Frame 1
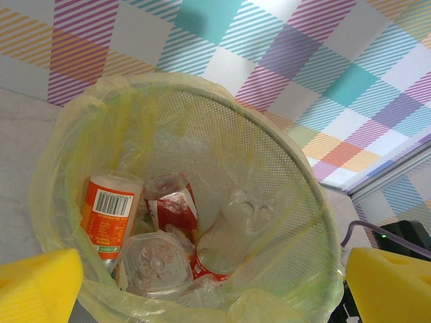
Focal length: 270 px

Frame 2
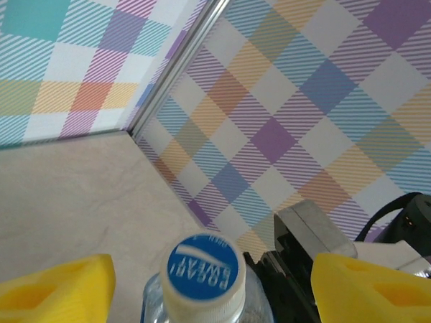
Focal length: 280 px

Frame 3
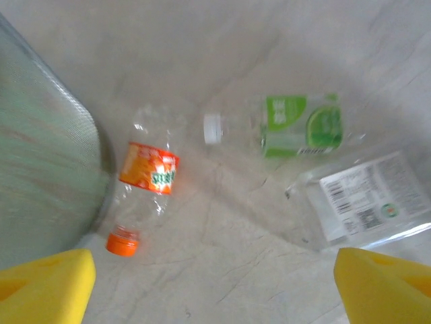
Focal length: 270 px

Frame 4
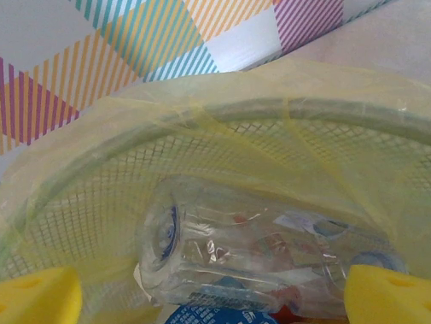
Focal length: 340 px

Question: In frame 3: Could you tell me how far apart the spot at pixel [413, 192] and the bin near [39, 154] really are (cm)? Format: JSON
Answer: {"estimate_cm": 30.6}

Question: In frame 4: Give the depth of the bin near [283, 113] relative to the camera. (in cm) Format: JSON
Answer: {"estimate_cm": 11.7}

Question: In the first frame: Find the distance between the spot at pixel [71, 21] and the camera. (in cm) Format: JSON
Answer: {"estimate_cm": 42.6}

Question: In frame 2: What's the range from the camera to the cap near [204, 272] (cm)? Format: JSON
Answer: {"estimate_cm": 10.1}

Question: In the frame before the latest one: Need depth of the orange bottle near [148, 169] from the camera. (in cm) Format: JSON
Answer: {"estimate_cm": 25.3}

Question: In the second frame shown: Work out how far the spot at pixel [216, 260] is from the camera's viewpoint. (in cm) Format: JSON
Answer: {"estimate_cm": 10.2}

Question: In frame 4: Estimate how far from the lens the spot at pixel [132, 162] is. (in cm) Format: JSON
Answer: {"estimate_cm": 13.8}

